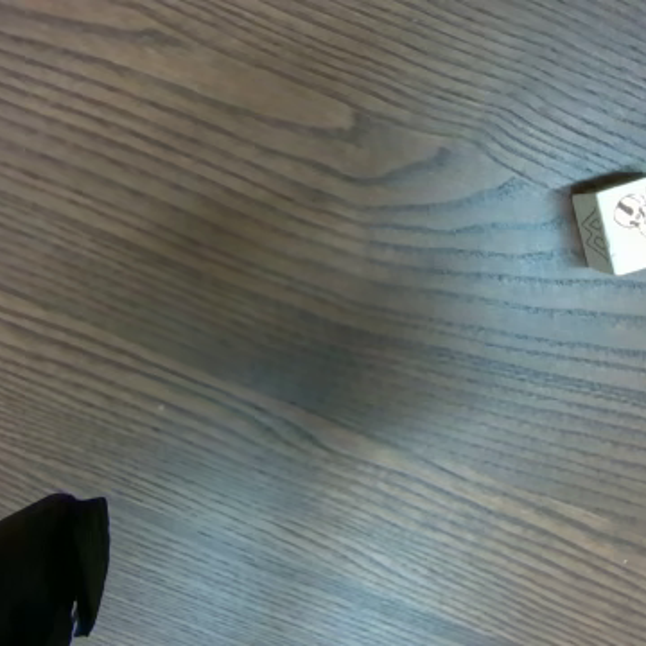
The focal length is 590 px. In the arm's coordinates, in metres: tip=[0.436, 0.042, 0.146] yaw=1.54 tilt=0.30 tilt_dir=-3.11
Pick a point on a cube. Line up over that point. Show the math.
Cube: pixel (634, 223)
Where the gripper would land: (376, 347)
Gap right in the image ≈ 0.090 m
Gap up in the image ≈ 0.052 m
Image right, in the arm's axes = (cos(yaw), sin(yaw)) = (cos(1.54), sin(1.54)) = (0.031, 1.000)
Image up, in the arm's axes = (-sin(yaw), cos(yaw)) = (-1.000, 0.031)
Move = gap right × image right + gap up × image up = 0.090 × (0.031, 1.000) + 0.052 × (-1.000, 0.031) = (-0.049, 0.092) m
New position = tip + move = (0.436, 0.042) + (-0.049, 0.092) = (0.387, 0.134) m
Length of the move = √((-0.049)² + 0.092²) = 0.104 m
Lined up already (within 0.02 m)? 0.104 ≥ 0.02, so no
